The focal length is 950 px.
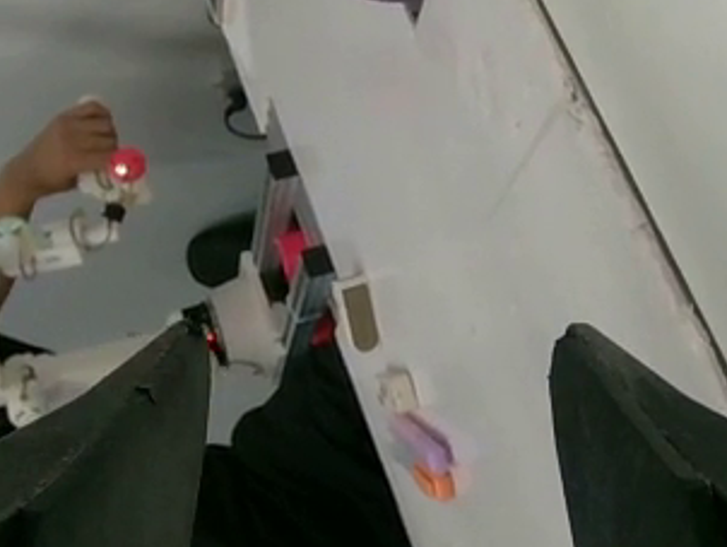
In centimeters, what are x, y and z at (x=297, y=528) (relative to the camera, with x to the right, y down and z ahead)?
(-7.6, 29.6, 113.2)

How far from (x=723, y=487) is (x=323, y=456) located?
1.066 m

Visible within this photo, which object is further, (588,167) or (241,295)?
(241,295)

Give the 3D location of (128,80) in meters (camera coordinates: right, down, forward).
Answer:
(-0.351, -0.290, 1.416)

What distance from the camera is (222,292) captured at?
3.964 ft

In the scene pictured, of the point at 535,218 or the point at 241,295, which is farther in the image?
the point at 241,295

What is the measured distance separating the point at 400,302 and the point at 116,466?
649mm

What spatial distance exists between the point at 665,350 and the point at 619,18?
0.461ft

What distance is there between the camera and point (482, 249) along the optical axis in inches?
22.03

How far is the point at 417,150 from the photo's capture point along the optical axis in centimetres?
61.8

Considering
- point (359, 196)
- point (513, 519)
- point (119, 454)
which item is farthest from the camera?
point (359, 196)

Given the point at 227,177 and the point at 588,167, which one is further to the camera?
the point at 227,177

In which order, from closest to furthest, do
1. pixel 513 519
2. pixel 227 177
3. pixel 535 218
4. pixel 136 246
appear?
1. pixel 535 218
2. pixel 513 519
3. pixel 227 177
4. pixel 136 246

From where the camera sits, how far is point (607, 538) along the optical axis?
0.113 metres

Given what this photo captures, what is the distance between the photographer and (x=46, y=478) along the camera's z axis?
0.290 ft

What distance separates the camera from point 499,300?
558mm

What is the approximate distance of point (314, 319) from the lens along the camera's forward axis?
1.059 metres

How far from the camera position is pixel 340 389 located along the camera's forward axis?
109.9cm

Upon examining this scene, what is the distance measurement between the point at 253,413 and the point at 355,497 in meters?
0.185

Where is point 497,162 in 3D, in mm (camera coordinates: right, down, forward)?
(72, -60, 505)

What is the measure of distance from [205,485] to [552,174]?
83.8 centimetres

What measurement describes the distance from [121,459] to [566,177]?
362mm

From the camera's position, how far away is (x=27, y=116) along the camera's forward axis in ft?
4.654
